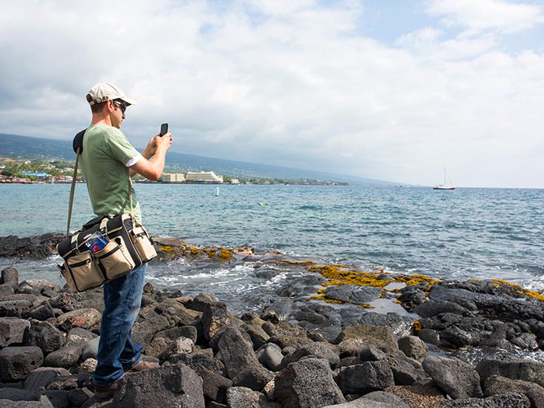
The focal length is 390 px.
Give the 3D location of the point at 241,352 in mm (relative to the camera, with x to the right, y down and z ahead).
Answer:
(-367, 1814, 4752)

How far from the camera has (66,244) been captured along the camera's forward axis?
11.0ft

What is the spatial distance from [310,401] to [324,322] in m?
5.50

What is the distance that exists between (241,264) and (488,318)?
949cm

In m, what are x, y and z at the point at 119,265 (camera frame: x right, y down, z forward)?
(-1.28, 0.52, 3.28)

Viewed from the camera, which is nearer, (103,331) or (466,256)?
(103,331)

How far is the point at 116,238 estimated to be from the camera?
3.32 m

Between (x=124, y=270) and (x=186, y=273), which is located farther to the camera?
(x=186, y=273)

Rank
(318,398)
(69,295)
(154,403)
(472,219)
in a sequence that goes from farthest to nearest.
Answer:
(472,219), (69,295), (318,398), (154,403)

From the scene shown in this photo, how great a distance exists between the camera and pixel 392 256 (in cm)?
1832

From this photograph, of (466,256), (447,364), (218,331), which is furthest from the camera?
(466,256)

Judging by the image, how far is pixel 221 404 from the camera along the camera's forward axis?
147 inches

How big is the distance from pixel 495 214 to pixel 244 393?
4626cm

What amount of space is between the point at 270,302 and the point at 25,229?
23077 mm

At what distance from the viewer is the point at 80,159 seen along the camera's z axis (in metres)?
3.69

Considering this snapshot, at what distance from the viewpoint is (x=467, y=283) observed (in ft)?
39.0

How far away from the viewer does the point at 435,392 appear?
430 cm

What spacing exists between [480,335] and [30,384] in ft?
27.6

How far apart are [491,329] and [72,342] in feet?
27.6

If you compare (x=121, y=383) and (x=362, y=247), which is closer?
(x=121, y=383)

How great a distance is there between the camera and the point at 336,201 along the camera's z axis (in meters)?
66.4

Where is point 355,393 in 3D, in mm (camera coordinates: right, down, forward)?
(920, 2079, 4259)

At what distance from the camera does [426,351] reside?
7.08 metres
